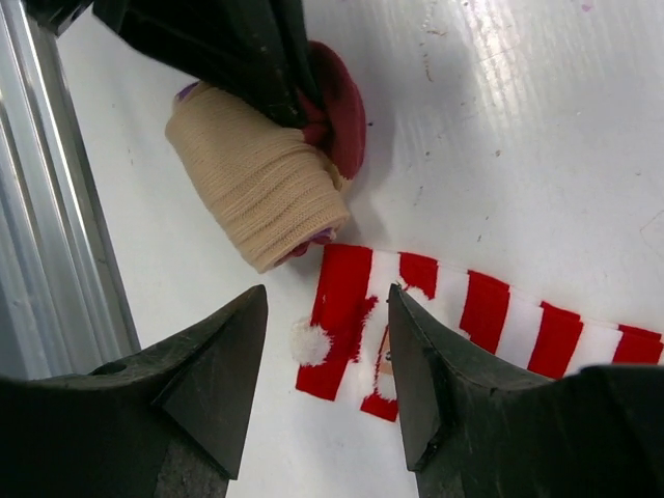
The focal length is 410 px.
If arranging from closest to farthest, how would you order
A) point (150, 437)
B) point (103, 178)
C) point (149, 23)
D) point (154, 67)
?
point (150, 437)
point (149, 23)
point (154, 67)
point (103, 178)

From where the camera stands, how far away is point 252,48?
14.6 centimetres

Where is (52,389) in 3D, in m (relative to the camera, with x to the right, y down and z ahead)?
(-0.030, 0.015, 0.042)

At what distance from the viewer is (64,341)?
28.3 centimetres

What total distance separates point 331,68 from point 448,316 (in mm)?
126

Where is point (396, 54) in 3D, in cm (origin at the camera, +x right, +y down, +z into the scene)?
(2.8, -9.4, 19.8)

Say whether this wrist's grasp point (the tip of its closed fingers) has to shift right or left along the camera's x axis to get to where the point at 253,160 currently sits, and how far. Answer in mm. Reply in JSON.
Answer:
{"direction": "left", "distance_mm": 32}

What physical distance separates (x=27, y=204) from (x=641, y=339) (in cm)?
37.0

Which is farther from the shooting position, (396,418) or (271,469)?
(271,469)

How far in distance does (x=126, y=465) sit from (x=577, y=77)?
0.205 metres

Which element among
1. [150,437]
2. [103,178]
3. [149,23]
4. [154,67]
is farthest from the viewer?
[103,178]

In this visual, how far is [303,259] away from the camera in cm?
22.3

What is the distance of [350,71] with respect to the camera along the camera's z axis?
206 mm

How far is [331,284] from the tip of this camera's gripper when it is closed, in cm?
5.6

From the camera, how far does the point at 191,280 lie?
0.248m

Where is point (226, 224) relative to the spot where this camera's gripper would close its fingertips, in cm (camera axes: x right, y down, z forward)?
(-4.5, -2.8, 3.0)

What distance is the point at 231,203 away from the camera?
0.176 meters

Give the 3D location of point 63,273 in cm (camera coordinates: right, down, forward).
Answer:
(-19.0, 1.8, 27.8)

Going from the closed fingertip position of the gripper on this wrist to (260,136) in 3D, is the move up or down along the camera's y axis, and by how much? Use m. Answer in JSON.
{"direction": "up", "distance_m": 0.066}

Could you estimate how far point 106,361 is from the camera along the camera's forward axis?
0.274m

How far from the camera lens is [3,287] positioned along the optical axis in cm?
29.4

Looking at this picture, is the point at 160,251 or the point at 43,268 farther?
the point at 43,268

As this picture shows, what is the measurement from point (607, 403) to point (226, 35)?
6.27 inches

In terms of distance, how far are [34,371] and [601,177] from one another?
1.226 ft

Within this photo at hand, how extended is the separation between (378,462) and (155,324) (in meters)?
0.160

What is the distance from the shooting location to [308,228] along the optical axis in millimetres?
174
